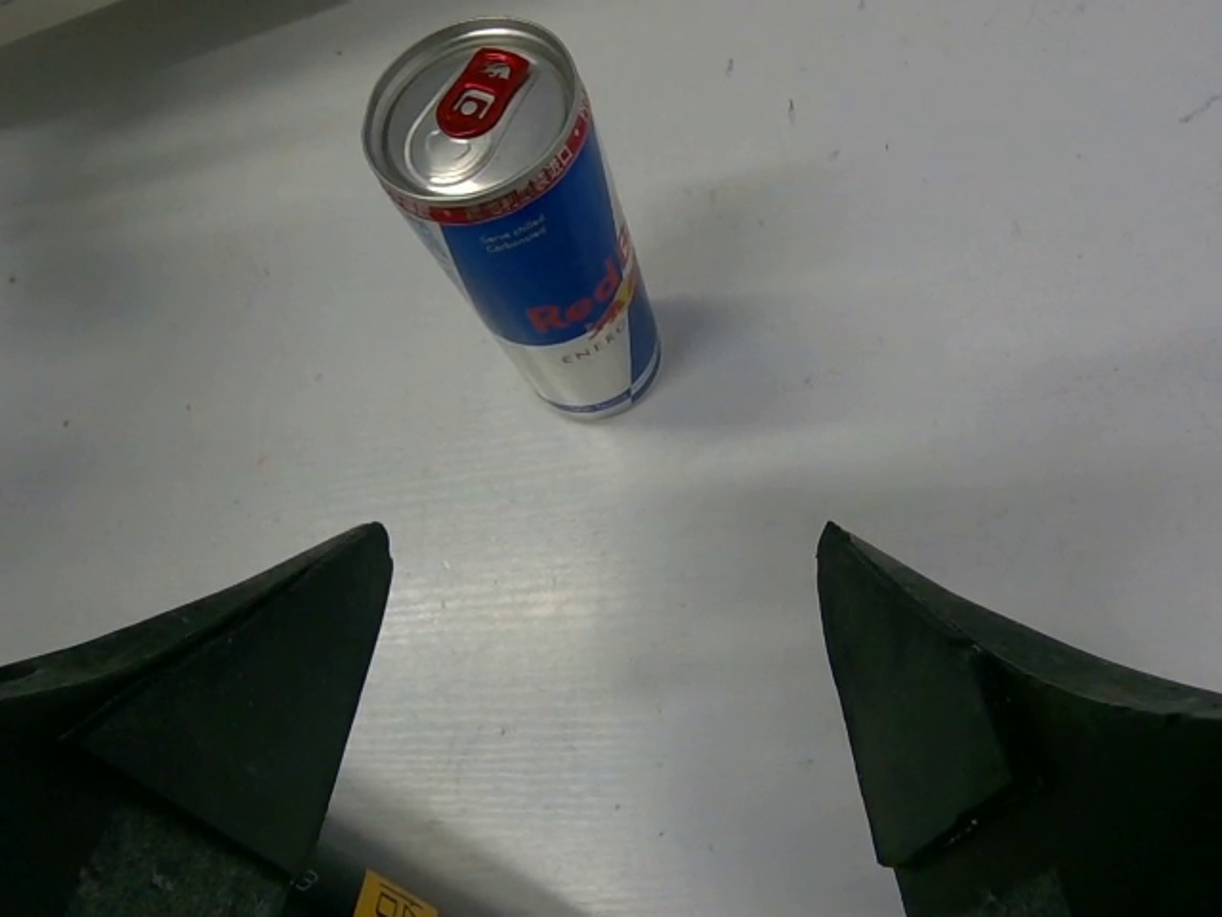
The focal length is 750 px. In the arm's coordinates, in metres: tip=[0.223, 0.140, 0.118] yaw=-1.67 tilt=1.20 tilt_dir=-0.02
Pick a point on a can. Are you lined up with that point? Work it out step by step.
Can: at (482, 138)
Where the gripper would land if lowered vertically: (685, 613)
Offset right in the picture ≈ -0.024 m
Offset up in the picture ≈ 0.090 m
Picture right, in the arm's axes = (cos(yaw), sin(yaw)) = (cos(-1.67), sin(-1.67)) = (-0.099, -0.995)
Picture up, in the arm's axes = (-sin(yaw), cos(yaw)) = (0.995, -0.099)
Move = offset right × picture right + offset up × picture up = -0.024 × (-0.099, -0.995) + 0.090 × (0.995, -0.099) = (0.092, 0.015) m
Goal = tip + move = (0.223, 0.140) + (0.092, 0.015) = (0.315, 0.155) m
Distance to move = √(0.092² + 0.015²) = 0.093 m
Lined up (within 0.02 m)? 0.093 ≥ 0.02, so no
